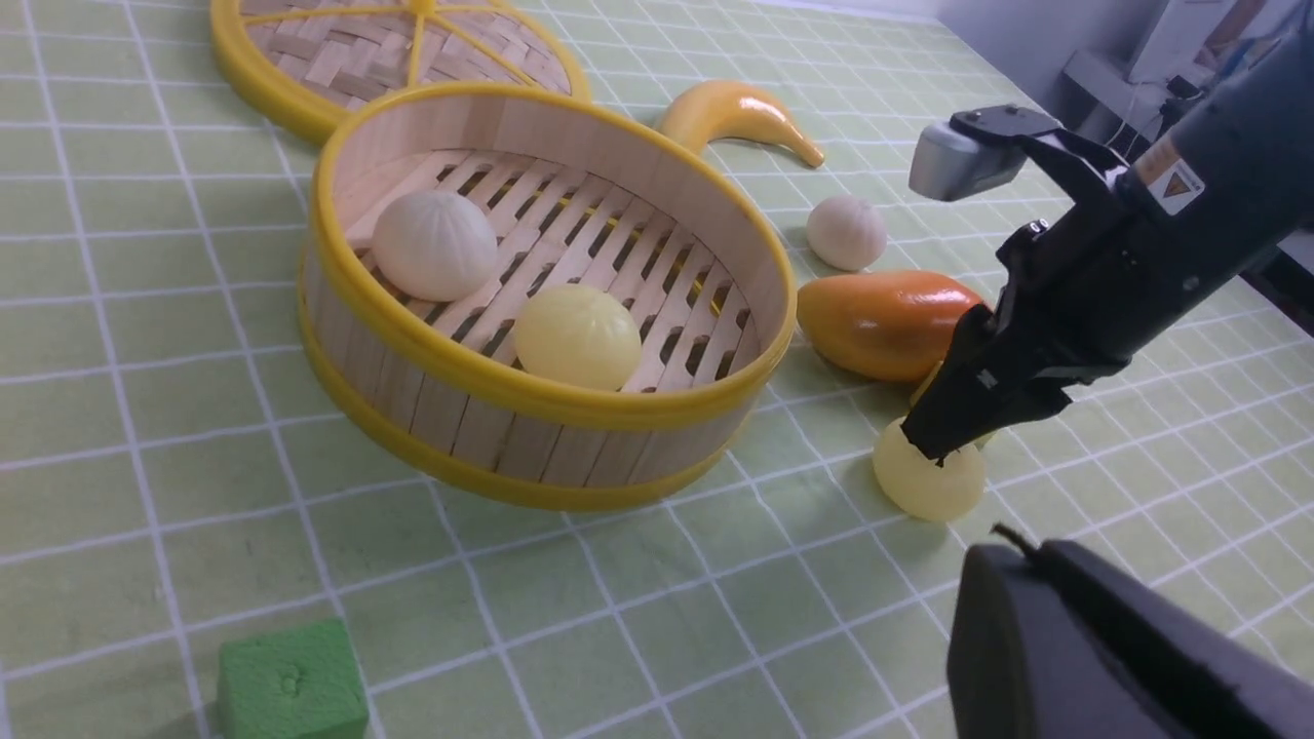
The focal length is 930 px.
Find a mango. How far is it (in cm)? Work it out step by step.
Position in the image: (878, 316)
Opposite edges: (890, 271), (890, 381)
Apparent span = 381 - 271 = 110 px
Real span ~ 6.2 cm
Distance from the camera = focal length * real span / apparent span = 930 * 6.2 / 110 = 52.4 cm
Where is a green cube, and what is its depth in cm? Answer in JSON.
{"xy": [290, 678], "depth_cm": 26.7}
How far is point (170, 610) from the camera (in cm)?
30.2
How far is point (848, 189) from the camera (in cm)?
71.3
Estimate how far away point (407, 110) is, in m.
0.444
